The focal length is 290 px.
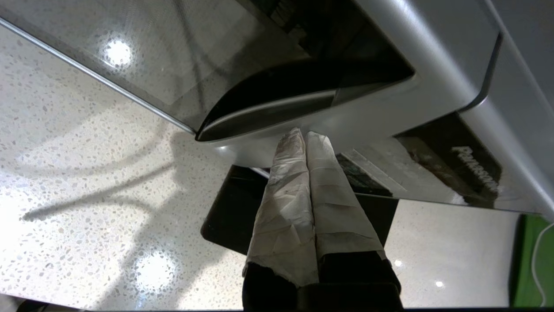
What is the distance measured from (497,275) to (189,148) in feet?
2.966

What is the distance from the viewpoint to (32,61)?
0.269 meters

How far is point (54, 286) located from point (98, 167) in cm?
11.8

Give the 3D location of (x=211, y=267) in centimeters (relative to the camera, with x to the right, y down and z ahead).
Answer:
(-8.1, 13.6, 35.1)

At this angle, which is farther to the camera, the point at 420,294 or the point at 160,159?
the point at 420,294

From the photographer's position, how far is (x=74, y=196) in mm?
281

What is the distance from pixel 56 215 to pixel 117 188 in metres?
0.057

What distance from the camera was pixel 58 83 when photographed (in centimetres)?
27.8

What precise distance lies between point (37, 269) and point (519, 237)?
44.05 inches

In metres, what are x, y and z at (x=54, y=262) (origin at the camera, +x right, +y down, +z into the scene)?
(-0.212, 0.101, 0.271)

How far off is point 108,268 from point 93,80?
194 mm

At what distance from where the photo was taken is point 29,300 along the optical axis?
262 mm

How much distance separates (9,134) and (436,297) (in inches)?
30.27

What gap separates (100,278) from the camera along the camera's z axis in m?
0.289

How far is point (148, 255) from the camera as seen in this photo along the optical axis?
12.38 inches

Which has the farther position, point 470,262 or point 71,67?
point 470,262

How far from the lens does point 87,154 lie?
11.36 inches

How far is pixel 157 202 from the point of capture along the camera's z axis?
0.322 metres

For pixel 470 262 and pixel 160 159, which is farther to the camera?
pixel 470 262

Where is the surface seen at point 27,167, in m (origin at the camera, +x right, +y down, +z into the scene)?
(-0.230, 0.011, 0.264)

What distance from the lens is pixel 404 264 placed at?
564mm
